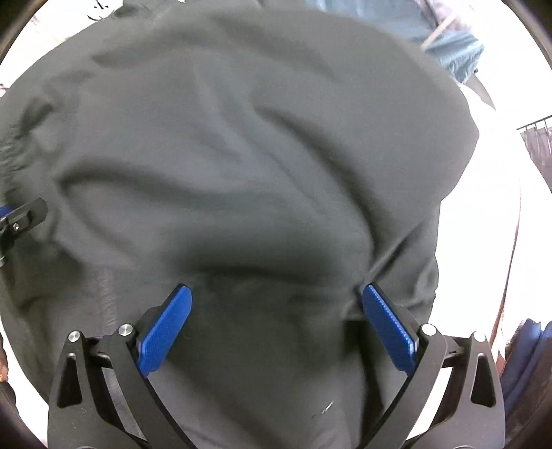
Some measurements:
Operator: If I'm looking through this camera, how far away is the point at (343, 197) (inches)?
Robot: 4.8
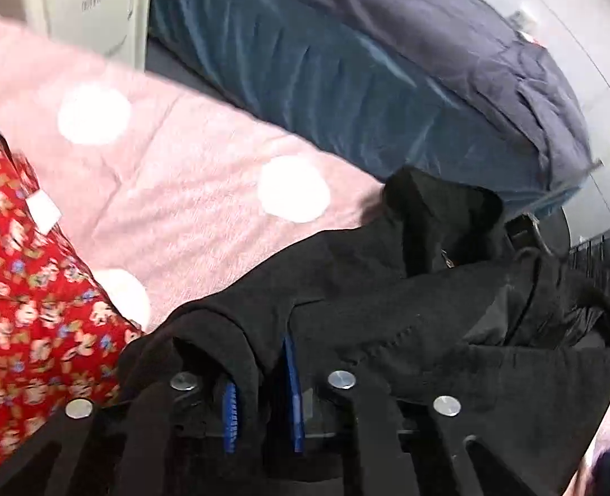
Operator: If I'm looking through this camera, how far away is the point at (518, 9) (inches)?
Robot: 37.6
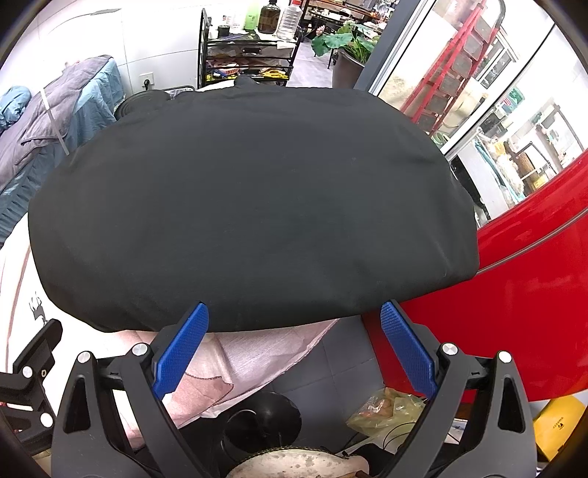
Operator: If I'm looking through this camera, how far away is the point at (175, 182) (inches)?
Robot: 8.1
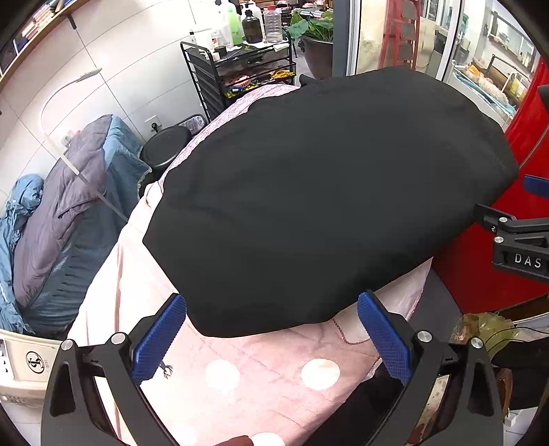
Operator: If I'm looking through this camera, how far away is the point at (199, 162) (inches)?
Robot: 12.3
